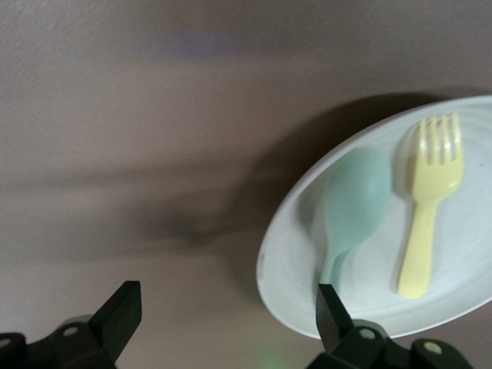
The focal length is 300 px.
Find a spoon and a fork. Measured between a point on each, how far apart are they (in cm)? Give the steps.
Spoon: at (357, 187), depth ≈ 15.6 cm
Fork: at (438, 169), depth ≈ 16.4 cm
Gap in the image plane ≈ 4.9 cm
Depth gap = 16.4 - 15.6 = 0.8 cm
Total distance = sqrt(gap in the image plane^2 + depth gap^2) = sqrt(4.9^2 + 0.8^2) = 5.0 cm
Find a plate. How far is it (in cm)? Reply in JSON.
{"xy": [293, 251], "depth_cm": 20.0}
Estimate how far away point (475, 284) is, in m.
0.231
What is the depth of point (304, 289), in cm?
22.2
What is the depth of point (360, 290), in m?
0.237
